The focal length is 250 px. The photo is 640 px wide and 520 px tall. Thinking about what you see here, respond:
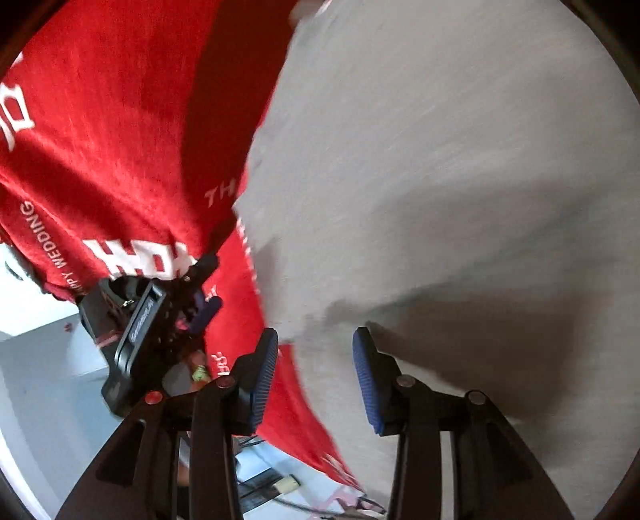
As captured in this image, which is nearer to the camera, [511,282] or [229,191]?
[511,282]

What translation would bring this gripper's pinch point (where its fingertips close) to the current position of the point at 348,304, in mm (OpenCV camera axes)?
(20, -16, 24)

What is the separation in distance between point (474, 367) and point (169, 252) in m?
0.54

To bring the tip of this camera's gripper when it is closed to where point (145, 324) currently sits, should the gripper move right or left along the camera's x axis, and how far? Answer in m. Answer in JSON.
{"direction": "left", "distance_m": 0.132}

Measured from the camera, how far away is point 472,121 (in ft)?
0.23

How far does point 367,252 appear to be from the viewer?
134mm

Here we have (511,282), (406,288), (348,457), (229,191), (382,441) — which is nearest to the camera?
(511,282)

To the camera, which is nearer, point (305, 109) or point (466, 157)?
point (466, 157)

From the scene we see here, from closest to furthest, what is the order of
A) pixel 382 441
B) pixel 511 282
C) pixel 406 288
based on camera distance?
1. pixel 511 282
2. pixel 406 288
3. pixel 382 441

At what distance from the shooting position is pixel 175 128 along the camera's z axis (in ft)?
0.62

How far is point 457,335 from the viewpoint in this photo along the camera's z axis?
95 millimetres

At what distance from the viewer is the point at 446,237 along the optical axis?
9.3 cm

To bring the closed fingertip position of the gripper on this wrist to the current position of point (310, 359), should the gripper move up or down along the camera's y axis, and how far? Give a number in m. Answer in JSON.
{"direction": "down", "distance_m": 0.040}

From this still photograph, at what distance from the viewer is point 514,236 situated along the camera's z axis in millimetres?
68

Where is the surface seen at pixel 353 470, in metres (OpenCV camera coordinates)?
(0.040, 0.207, 0.192)

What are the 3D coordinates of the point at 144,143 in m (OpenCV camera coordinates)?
(-0.182, -0.136, 0.189)

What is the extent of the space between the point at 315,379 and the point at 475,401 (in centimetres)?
15.8

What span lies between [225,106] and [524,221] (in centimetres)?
26.3

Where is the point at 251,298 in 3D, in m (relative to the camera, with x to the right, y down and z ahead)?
(-0.100, 0.044, 0.381)

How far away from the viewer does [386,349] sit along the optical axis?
131 mm

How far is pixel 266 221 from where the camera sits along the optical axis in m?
0.23

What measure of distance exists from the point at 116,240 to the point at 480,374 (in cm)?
54.8

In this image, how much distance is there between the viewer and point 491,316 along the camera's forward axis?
81 millimetres

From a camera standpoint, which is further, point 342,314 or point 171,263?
point 171,263

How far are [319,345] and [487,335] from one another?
0.427 feet

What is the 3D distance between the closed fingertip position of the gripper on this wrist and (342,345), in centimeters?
4.3
